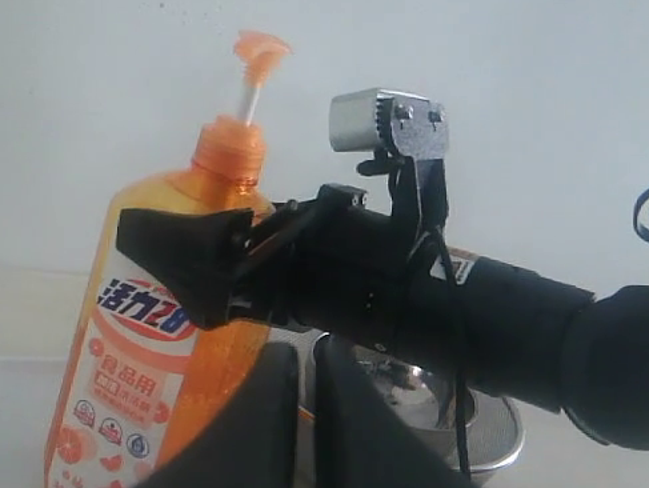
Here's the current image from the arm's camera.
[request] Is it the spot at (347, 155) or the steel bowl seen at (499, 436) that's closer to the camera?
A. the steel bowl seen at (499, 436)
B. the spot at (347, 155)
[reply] A. the steel bowl seen at (499, 436)
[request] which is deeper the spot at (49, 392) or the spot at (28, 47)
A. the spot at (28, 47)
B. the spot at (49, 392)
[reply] A. the spot at (28, 47)
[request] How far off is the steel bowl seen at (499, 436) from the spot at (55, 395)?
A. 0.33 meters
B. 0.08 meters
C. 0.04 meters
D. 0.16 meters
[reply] A. 0.33 meters
